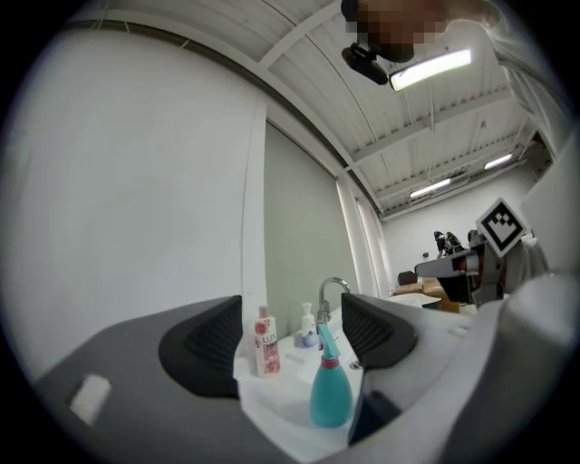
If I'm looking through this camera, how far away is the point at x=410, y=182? approx. 102.2in
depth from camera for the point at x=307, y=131 approx. 54.6in
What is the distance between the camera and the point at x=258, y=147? approx. 26.6in
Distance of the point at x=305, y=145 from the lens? approx. 59.8in
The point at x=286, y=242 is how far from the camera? approx. 33.9in
